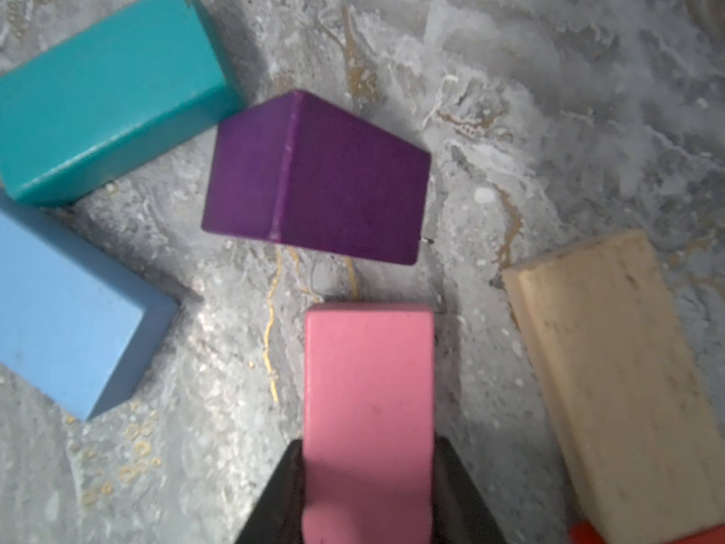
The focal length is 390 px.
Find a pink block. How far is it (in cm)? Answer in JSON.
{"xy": [367, 344], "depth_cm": 8.5}
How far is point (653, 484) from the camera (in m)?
0.08
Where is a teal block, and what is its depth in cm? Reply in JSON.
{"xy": [133, 85], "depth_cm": 8.9}
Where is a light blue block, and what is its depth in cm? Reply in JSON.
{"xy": [22, 286], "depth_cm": 8.7}
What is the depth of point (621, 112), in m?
0.10
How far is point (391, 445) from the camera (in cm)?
8.4
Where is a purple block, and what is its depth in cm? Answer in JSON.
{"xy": [317, 181], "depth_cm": 7.8}
